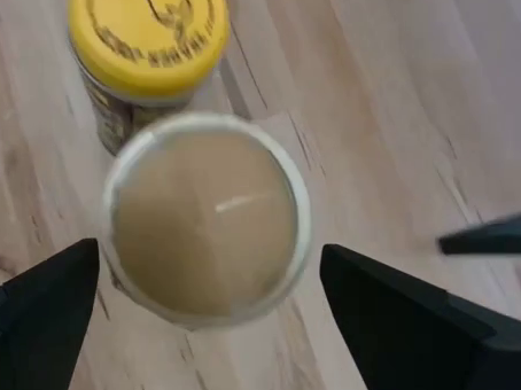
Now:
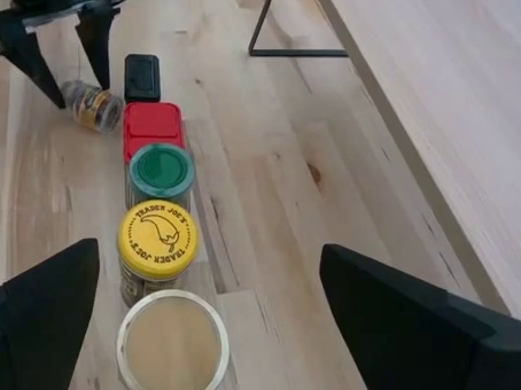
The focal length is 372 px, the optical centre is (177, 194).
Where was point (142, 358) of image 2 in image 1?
[154, 247]
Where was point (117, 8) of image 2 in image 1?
out of view
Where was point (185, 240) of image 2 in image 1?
[204, 17]
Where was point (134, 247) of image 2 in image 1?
[106, 38]
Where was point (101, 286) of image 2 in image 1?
[69, 131]
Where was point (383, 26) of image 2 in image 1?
out of view
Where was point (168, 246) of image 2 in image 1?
[172, 29]
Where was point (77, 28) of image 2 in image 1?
out of view
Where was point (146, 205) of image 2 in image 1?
out of view
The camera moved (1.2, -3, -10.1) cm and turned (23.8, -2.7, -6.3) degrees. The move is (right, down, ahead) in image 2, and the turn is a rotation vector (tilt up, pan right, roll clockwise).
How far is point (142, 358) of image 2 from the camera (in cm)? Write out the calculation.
Match in image 1: (154, 247)
Lens distortion: small
Without the rotation = (154, 247) rotated by (-23.8, 2.7, 6.3) degrees = (153, 422)
Disparity in y = 422 - 358 = 64 px
Pixels from centre = 422 - 194 = 228 px
Depth = (focal length · move down - pixels from centre · move ahead) / disparity = (372 · (-3) - 228 · (-10.1)) / 64 = (-1116 - (-2302.8)) / 64 = 1186.8 / 64 = 18.5 cm
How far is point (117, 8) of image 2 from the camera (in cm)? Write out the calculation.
Match in image 1: out of view, so can't triangulate
Depth ≈ 35.8 cm
